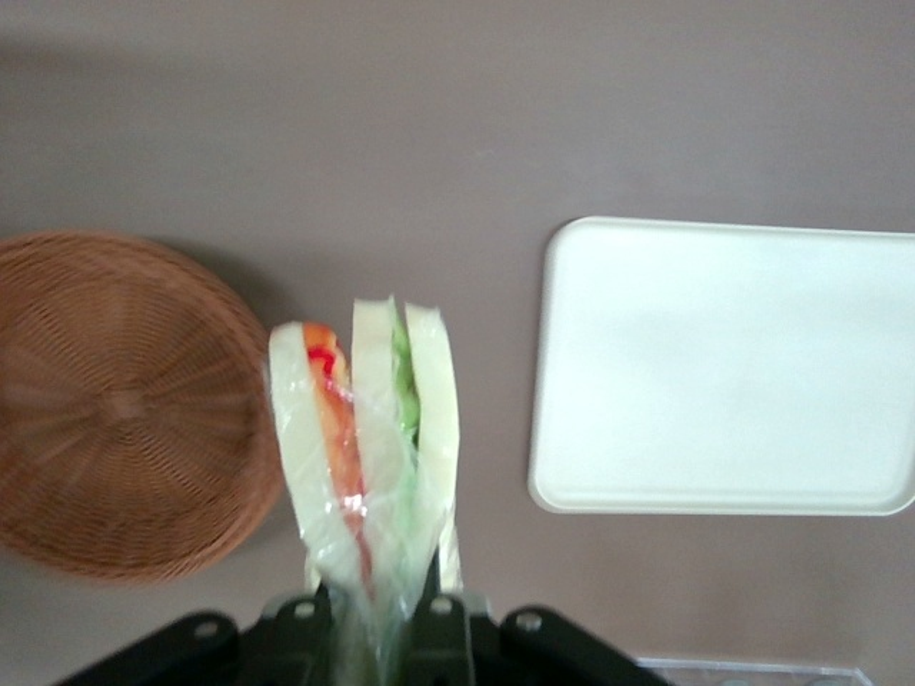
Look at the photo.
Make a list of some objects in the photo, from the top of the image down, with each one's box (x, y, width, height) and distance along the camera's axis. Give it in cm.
1. white rectangular tray: [529, 217, 386, 297], 49.4 cm
2. brown wicker basket: [0, 232, 282, 350], 47.7 cm

